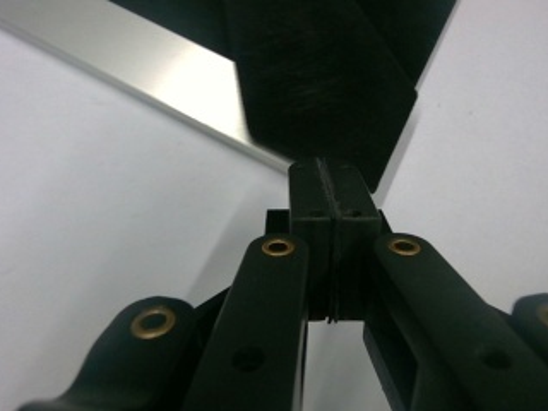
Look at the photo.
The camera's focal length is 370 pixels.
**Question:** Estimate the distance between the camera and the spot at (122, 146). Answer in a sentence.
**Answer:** It's roughly 13.2 cm from the lens.

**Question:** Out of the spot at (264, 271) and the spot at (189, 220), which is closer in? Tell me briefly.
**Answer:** The spot at (264, 271), I think.

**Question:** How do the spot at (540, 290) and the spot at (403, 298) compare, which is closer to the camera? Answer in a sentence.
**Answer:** The spot at (403, 298) sits closer.

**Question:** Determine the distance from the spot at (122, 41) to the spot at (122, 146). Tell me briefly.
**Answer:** ~4.7 cm

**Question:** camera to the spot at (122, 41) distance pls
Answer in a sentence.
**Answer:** It's 14.8 cm away.

